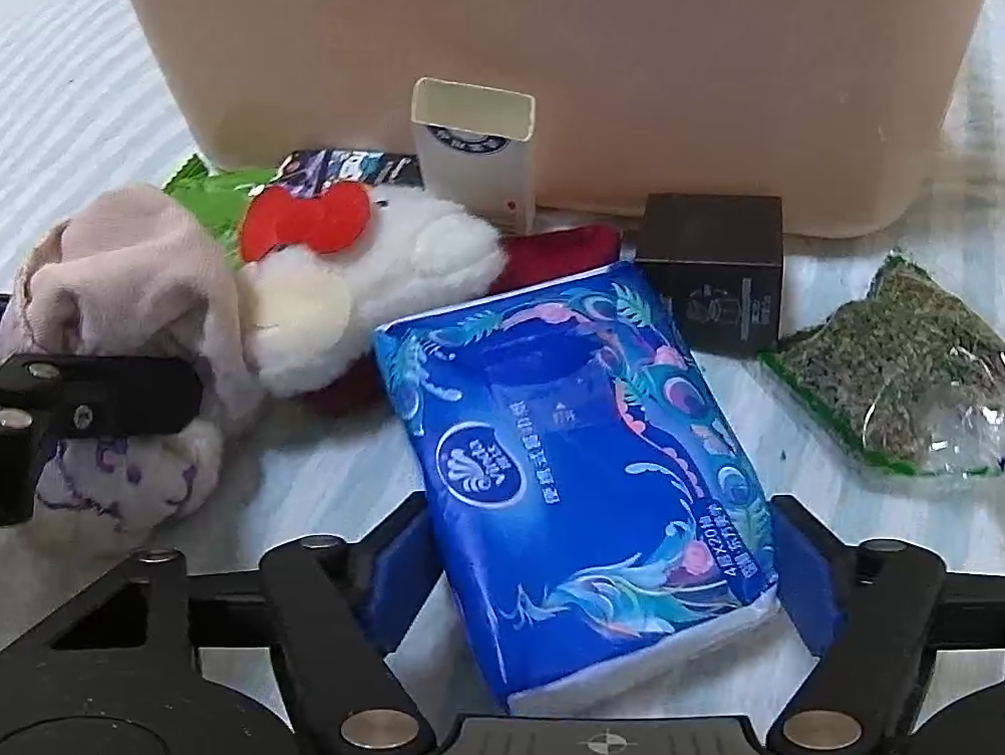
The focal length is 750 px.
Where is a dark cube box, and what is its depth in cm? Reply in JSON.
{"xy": [713, 275], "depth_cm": 19.4}
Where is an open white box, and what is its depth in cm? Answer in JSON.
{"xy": [473, 145], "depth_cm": 18.3}
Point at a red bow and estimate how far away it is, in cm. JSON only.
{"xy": [333, 218], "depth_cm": 17.1}
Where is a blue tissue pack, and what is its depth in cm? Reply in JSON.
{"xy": [590, 466], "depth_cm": 13.4}
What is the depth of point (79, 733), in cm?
4.7
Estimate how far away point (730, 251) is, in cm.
19.5
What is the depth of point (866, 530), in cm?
17.5
